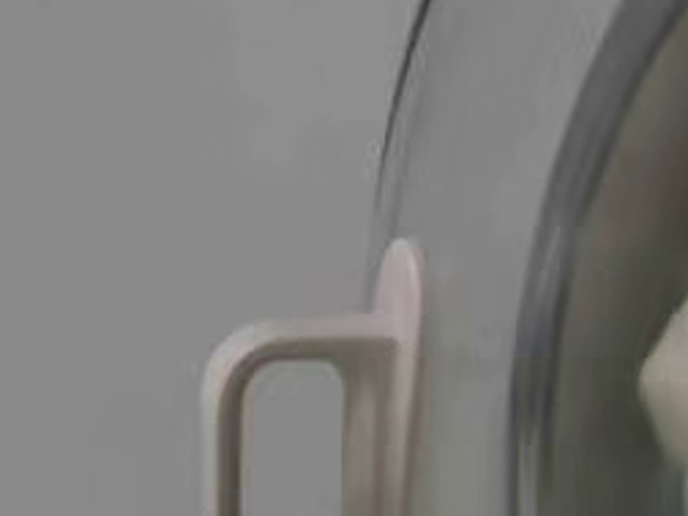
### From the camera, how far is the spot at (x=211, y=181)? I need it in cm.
Maybe 50.9cm.

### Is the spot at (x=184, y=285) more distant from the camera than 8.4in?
yes

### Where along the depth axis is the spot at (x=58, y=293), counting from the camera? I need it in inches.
Its depth is about 19.7in.

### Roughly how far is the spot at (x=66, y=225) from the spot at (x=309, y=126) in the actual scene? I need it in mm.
Looks like 149mm.

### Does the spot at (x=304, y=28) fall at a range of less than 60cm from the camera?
yes

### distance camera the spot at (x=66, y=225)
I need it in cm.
50.0cm, roughly.

